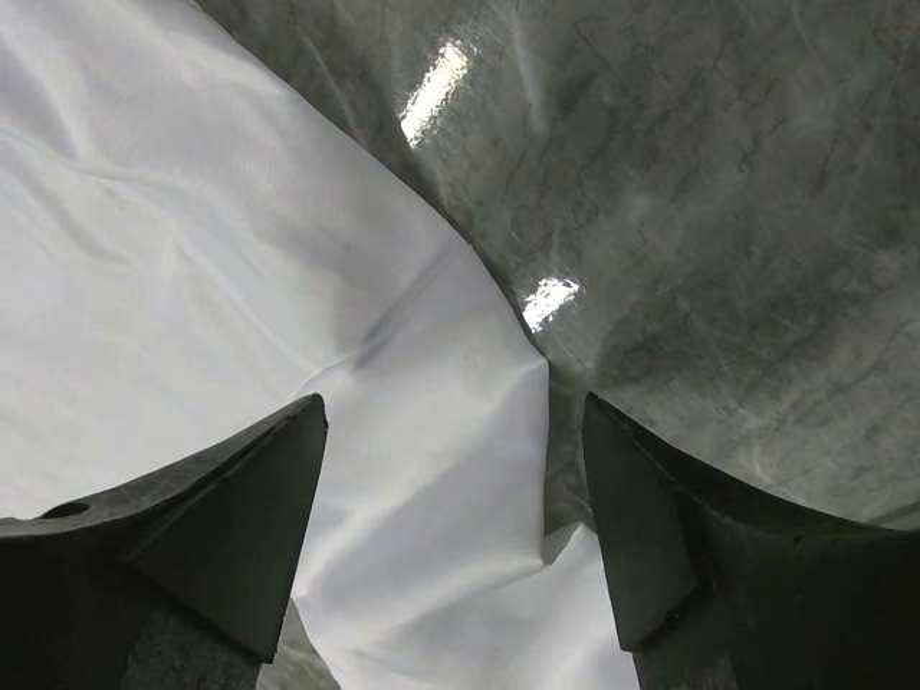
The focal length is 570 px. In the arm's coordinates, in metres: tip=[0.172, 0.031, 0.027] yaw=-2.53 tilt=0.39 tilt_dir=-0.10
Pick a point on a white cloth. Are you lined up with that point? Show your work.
White cloth: pixel (216, 262)
Where the gripper would land: (475, 365)
Gap right in the image ≈ -0.080 m
Gap up in the image ≈ 0.023 m
Image right, in the arm's axes = (cos(yaw), sin(yaw)) = (cos(-2.53), sin(-2.53)) = (-0.819, -0.574)
Image up, in the arm's axes = (-sin(yaw), cos(yaw)) = (0.574, -0.819)
Move = gap right × image right + gap up × image up = -0.080 × (-0.819, -0.574) + 0.023 × (0.574, -0.819) = (0.079, 0.027) m
Target = tip + move = (0.172, 0.031) + (0.079, 0.027) = (0.251, 0.058) m
Length of the move = √(0.079² + 0.027²) = 0.083 m
Lined up (within 0.02 m)? 0.083 ≥ 0.02, so no
